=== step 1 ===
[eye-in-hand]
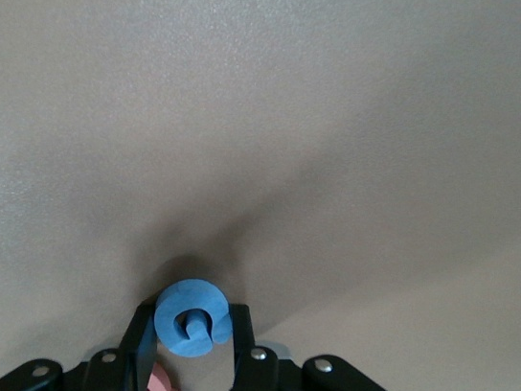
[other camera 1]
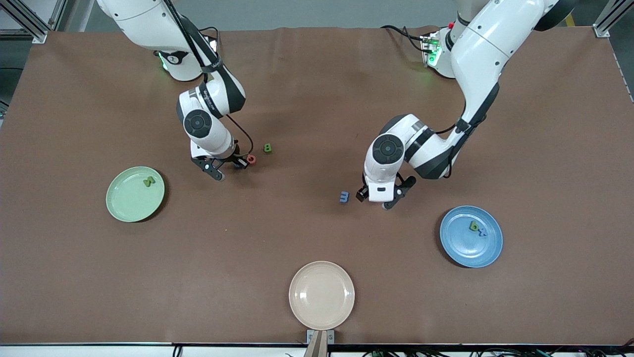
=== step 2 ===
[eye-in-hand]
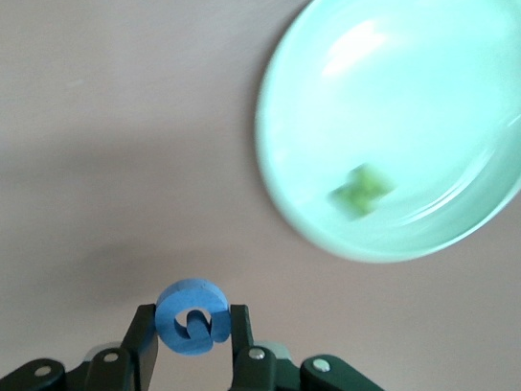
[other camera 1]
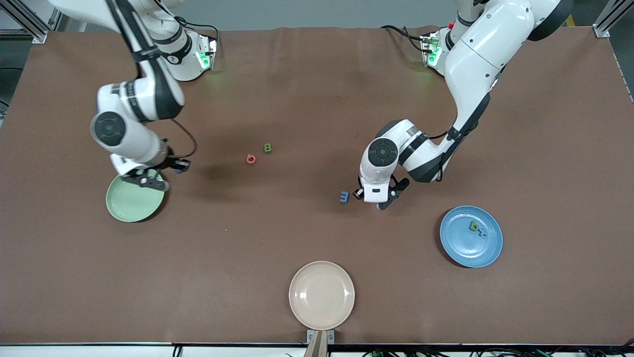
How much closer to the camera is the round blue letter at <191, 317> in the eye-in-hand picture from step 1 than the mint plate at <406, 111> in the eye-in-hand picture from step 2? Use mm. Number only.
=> 113
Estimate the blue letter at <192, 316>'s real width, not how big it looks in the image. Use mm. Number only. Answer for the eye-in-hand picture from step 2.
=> 31
